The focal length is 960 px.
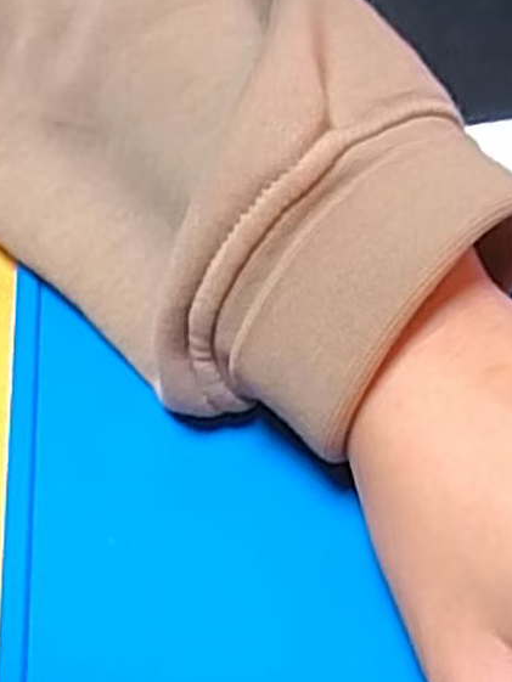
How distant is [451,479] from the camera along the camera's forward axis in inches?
7.08

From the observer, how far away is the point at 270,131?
187mm

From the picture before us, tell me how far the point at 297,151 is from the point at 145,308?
0.203 feet

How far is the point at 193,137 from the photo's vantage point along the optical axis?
0.684 ft

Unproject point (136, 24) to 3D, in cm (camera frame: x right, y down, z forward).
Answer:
(-2.7, -7.2, 21.8)

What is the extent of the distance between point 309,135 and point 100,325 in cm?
7.6

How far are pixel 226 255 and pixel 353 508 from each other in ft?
0.224

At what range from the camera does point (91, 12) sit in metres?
0.223

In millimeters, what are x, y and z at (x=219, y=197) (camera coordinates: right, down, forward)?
(-7, -28, 188)

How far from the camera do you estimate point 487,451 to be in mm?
179

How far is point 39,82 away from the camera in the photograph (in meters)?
0.238

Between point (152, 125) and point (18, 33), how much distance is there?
47mm

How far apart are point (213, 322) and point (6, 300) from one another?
0.247 ft

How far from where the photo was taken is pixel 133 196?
22.8 centimetres

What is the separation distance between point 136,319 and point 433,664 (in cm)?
10.3

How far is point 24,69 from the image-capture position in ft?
0.785

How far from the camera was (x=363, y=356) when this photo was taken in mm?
184

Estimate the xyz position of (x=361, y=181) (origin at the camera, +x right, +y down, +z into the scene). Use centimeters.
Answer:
(2.2, -3.3, 19.5)
